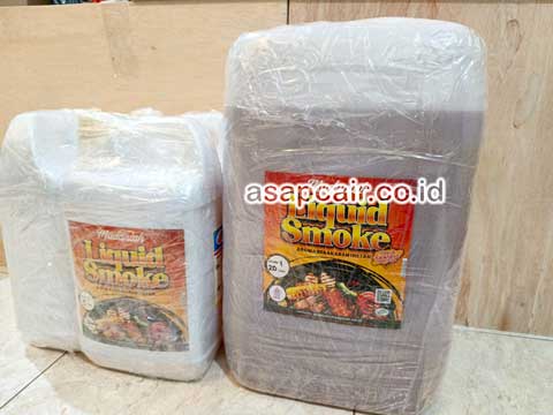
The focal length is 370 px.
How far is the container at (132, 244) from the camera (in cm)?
49.6
